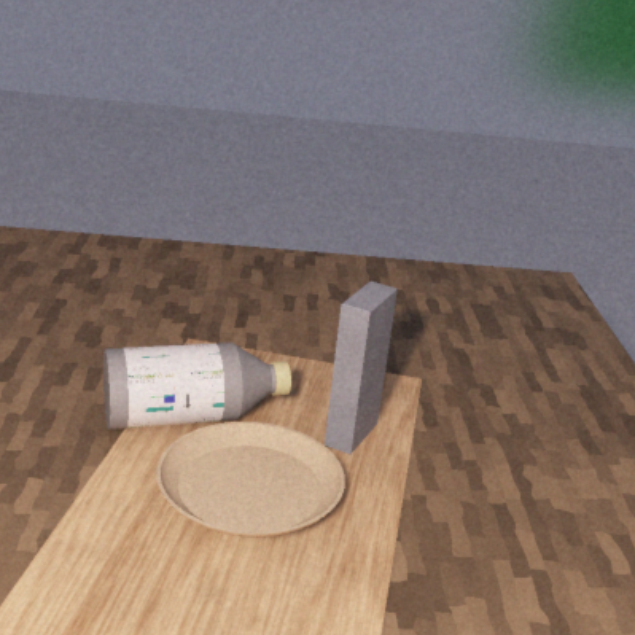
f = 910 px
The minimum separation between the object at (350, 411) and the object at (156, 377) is 5 centimeters.
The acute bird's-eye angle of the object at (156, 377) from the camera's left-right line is 17°.
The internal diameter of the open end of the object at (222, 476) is 14 centimeters.
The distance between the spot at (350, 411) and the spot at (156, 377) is 16 centimeters.
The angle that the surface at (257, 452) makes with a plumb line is 88°.
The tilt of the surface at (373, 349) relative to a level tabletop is 90°.
